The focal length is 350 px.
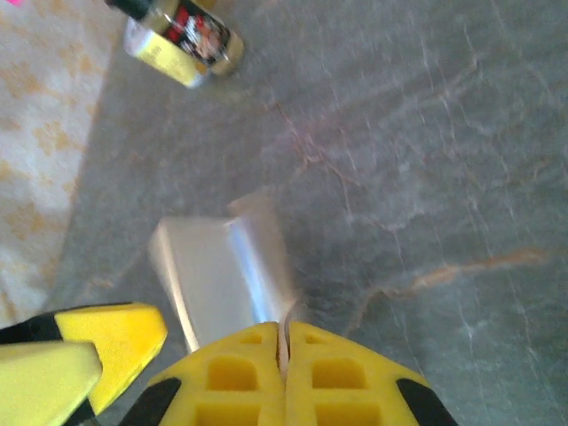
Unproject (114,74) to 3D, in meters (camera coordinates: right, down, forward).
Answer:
(-0.268, -0.208, 0.531)

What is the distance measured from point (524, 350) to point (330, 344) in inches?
3.86

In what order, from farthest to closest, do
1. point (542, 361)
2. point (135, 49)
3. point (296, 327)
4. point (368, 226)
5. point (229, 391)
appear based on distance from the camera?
point (135, 49) → point (368, 226) → point (542, 361) → point (296, 327) → point (229, 391)

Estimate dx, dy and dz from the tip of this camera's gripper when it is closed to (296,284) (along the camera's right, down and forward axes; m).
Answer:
(0.005, 0.009, 0.114)

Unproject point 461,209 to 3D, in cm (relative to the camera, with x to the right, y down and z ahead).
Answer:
(7.8, 0.0, 15.5)

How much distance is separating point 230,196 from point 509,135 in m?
0.19

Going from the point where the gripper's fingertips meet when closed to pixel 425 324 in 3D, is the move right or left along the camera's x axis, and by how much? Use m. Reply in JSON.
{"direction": "right", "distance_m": 0.061}

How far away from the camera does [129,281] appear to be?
13.60 inches

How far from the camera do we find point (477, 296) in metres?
0.14

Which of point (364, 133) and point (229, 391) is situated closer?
point (229, 391)

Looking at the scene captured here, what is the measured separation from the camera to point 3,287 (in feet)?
1.73

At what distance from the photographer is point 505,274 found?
139mm

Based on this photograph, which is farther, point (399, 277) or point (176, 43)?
point (176, 43)

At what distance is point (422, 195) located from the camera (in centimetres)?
16.9

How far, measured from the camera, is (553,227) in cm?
13.2

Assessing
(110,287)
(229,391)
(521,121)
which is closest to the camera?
(229,391)

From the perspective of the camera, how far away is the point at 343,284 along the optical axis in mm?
186

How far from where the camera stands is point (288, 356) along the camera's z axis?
7.2cm

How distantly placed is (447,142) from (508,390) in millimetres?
107

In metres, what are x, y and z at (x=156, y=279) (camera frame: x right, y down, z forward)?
(-0.118, 0.062, 0.312)

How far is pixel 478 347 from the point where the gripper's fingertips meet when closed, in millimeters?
92

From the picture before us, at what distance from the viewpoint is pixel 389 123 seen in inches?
7.49

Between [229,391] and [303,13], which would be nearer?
[229,391]

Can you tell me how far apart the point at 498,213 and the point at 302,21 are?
199 millimetres

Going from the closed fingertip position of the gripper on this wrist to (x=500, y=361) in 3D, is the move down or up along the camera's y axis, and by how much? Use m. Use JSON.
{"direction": "down", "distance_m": 0.024}

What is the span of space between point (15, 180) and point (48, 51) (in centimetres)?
21.6

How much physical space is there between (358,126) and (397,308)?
10.4cm
